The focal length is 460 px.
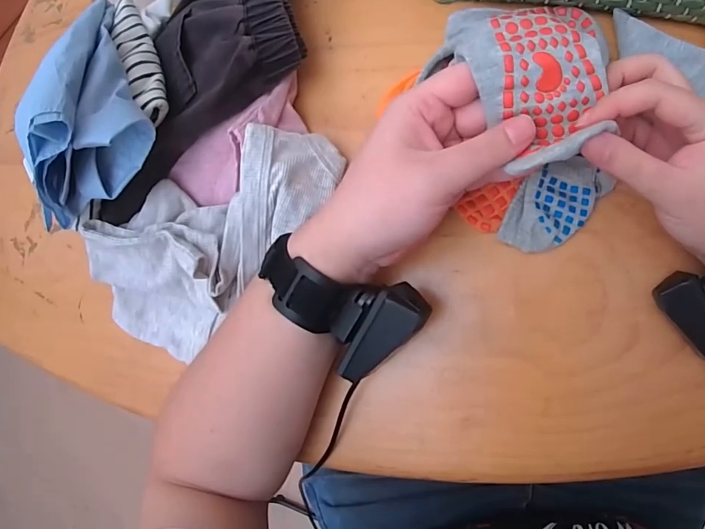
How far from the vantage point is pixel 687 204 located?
0.637 ft

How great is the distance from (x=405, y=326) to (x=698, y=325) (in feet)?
0.619

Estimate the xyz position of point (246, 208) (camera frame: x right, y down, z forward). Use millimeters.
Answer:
(-74, -35, 309)

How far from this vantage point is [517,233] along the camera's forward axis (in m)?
0.284

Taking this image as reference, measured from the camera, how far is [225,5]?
0.307m

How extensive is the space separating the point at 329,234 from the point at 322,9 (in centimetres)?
22.9

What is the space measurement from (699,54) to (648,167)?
0.401 feet

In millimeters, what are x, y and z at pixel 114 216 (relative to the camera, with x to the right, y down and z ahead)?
(-200, -28, 338)

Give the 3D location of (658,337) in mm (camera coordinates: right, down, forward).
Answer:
(205, 59, 263)

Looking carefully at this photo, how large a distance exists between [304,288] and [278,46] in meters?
0.173

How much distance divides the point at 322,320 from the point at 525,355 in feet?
0.454

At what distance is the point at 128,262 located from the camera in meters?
0.320

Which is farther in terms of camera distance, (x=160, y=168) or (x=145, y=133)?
(x=160, y=168)

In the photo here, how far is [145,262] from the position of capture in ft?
1.042

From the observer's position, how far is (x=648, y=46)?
236 mm

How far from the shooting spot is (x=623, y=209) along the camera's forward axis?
0.271 m

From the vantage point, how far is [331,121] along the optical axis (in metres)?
0.343

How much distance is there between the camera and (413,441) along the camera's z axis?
314mm

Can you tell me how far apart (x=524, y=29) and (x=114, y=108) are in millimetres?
264
